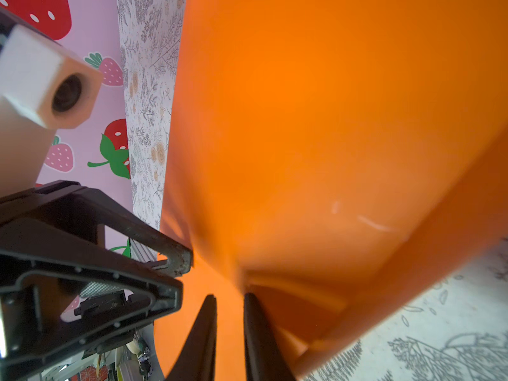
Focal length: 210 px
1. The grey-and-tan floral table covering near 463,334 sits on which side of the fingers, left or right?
Right.
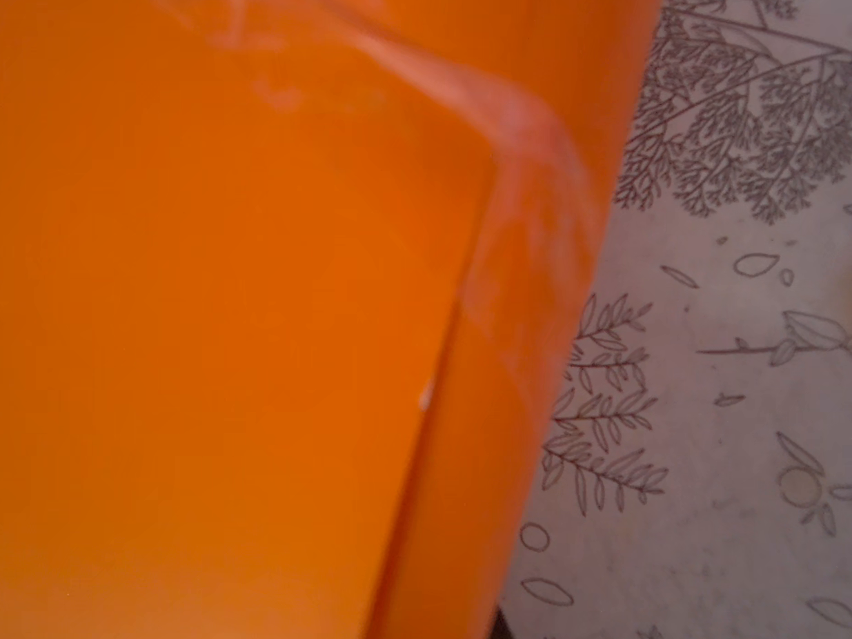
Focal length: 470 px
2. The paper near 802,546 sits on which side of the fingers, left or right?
Right.
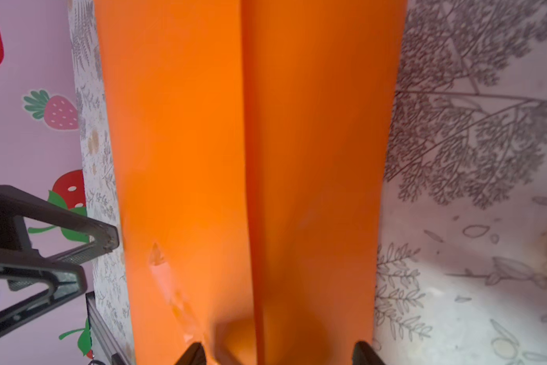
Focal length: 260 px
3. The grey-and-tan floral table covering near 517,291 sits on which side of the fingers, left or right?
Right.
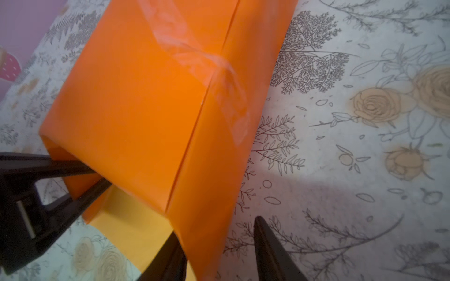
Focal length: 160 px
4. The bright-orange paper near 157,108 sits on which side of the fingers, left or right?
Left.
